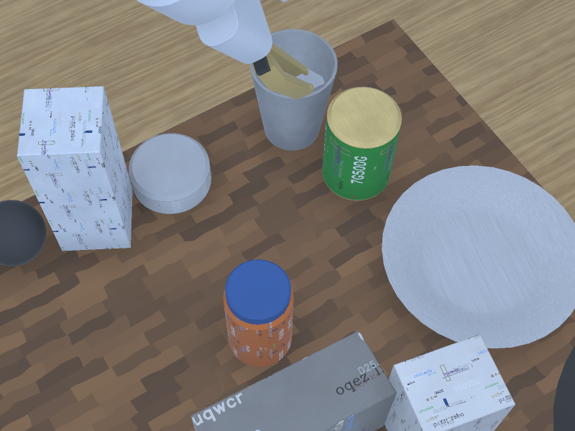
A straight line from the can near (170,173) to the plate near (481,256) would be 0.335 m long.
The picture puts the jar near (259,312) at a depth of 0.747 m.
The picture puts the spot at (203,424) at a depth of 0.719 m.
